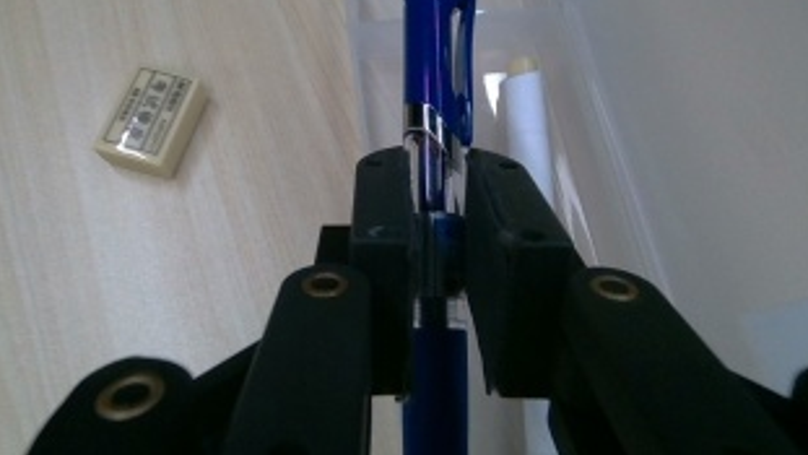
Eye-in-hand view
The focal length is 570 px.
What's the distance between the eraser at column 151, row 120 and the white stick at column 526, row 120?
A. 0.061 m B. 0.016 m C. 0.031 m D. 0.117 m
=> D
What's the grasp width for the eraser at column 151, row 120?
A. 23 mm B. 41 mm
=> A
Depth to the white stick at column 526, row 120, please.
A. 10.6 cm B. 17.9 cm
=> B
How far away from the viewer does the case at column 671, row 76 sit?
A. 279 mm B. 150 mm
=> B
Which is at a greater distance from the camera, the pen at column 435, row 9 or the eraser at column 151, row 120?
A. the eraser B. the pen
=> A
